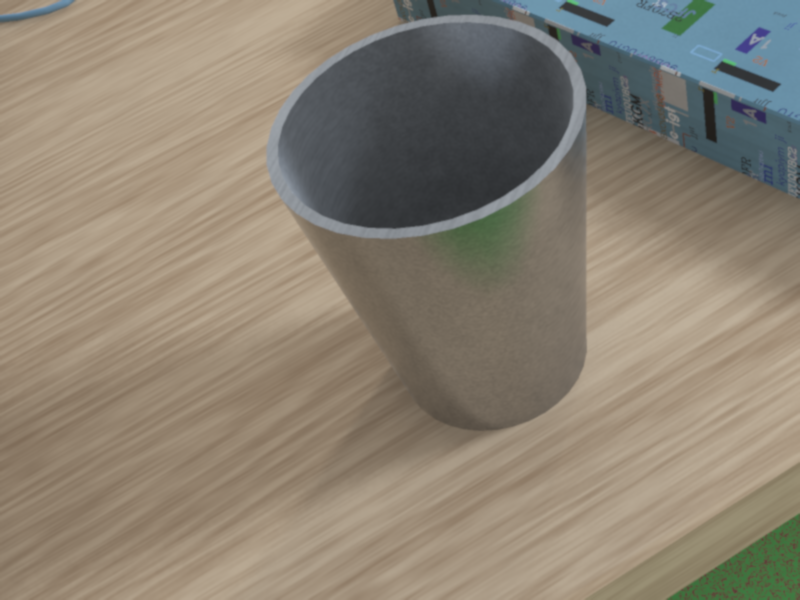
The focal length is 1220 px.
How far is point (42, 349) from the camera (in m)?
0.413
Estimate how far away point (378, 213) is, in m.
0.348
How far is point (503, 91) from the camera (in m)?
0.327
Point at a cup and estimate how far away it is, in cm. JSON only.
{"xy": [436, 158], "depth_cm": 34.8}
